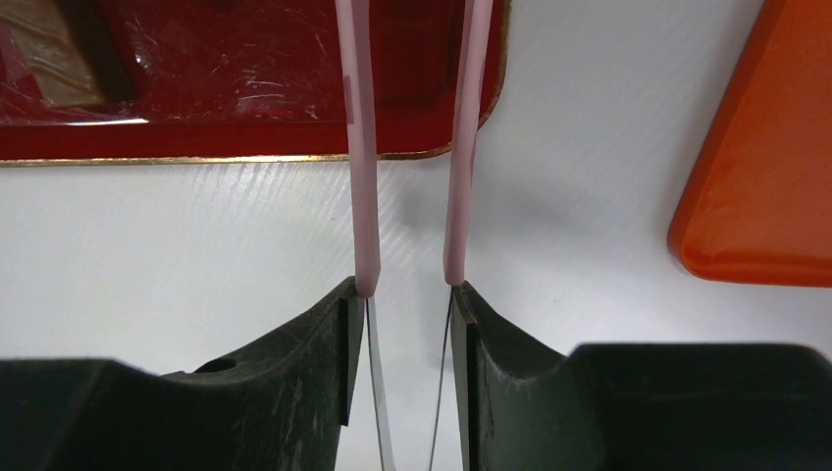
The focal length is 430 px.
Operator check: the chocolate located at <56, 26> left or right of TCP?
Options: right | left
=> left
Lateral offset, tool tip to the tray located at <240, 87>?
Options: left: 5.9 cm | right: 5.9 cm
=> left: 5.9 cm
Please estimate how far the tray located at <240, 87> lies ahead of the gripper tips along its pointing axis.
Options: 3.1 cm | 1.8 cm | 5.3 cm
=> 5.3 cm
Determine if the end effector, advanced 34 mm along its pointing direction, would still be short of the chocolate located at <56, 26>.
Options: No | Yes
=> Yes
